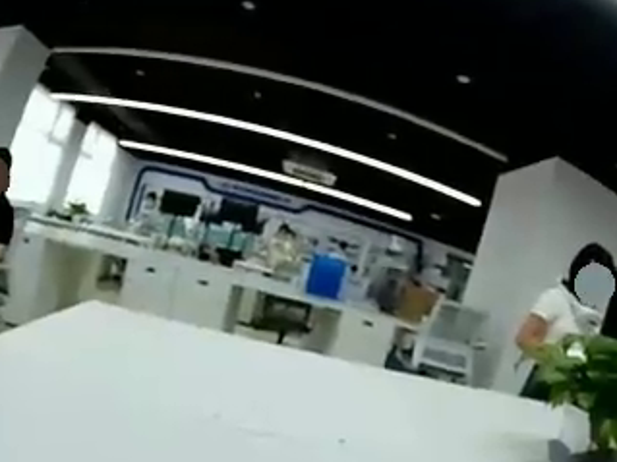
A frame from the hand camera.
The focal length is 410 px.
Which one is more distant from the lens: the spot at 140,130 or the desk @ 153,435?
the spot at 140,130

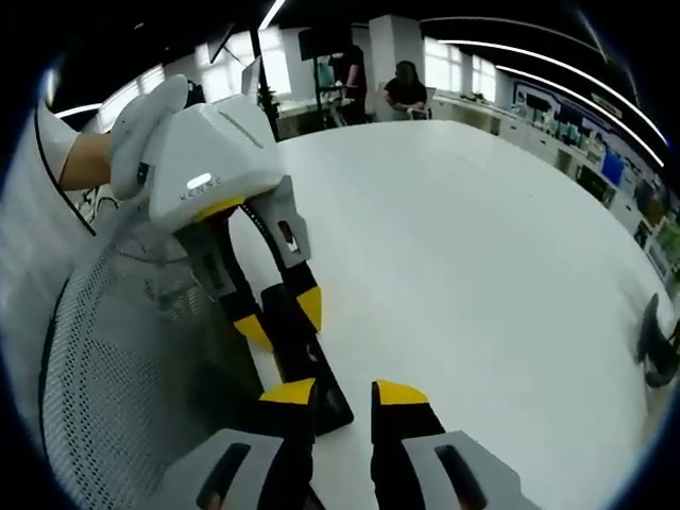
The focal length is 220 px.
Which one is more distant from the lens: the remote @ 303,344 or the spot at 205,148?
the remote @ 303,344

